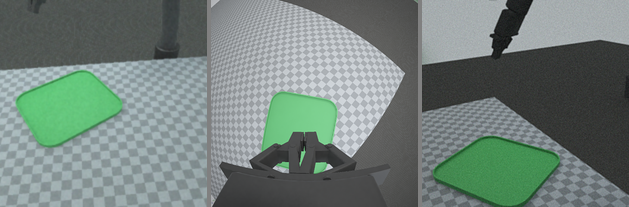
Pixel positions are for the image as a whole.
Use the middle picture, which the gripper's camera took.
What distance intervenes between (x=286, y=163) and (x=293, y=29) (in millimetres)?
564

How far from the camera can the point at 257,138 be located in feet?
1.262

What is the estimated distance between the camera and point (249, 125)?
1.294 ft

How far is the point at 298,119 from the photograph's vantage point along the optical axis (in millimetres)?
388

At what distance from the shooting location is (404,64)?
1.169m

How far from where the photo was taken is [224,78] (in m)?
0.441

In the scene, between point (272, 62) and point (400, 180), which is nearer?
point (272, 62)

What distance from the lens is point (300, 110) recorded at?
393mm

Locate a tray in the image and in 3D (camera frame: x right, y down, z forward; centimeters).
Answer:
(299, 119), at (-5.0, 5.3, 38.8)

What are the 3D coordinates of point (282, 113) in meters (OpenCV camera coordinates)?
(-0.109, 0.036, 0.394)

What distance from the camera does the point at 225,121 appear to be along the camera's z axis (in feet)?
1.320

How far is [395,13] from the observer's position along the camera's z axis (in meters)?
1.373

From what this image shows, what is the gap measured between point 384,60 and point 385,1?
8.207ft

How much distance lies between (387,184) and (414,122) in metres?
0.790

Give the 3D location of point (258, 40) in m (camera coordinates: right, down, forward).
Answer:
(-0.272, -0.306, 0.468)

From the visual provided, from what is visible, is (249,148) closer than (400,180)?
Yes

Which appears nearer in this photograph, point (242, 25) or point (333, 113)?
point (333, 113)

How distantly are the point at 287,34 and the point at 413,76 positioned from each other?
1577mm
